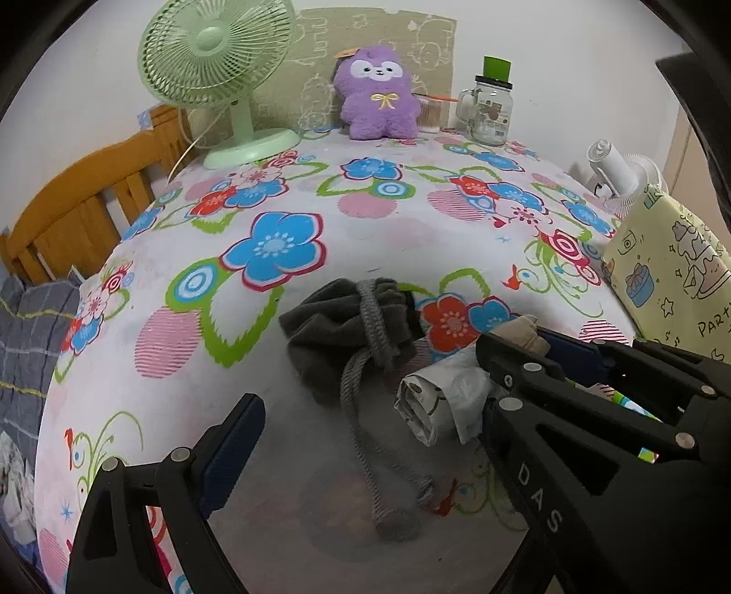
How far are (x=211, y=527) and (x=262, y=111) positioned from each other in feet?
2.063

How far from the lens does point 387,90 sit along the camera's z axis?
34.7 cm

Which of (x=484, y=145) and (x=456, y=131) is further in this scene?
(x=456, y=131)

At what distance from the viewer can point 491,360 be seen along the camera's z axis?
0.108 m

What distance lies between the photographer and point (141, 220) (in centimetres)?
25.9

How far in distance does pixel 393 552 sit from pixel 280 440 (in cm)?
6.9

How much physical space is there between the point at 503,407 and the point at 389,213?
198mm

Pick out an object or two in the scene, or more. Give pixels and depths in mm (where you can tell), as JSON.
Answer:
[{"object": "dark grey drawstring pouch", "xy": [347, 329], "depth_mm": 111}, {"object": "glass jar", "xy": [491, 110]}, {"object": "white rolled cloth", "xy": [439, 398], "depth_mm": 99}, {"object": "beige roll", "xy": [523, 331], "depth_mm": 121}, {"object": "white handheld fan", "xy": [612, 169]}, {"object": "green fan", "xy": [215, 60]}]

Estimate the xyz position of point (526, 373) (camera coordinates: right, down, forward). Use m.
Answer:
(0.052, 0.018, 0.081)

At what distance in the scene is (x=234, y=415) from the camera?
0.290 feet

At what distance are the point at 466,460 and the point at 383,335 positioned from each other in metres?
0.067

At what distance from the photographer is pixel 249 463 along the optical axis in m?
0.105

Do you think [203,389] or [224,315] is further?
[224,315]

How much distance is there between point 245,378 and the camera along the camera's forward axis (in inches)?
5.19

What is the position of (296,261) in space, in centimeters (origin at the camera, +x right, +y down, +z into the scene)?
(-5.0, -4.1, 18.9)

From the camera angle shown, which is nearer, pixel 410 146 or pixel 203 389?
pixel 203 389

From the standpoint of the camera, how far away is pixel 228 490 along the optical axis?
70 mm

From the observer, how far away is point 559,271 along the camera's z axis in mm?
187
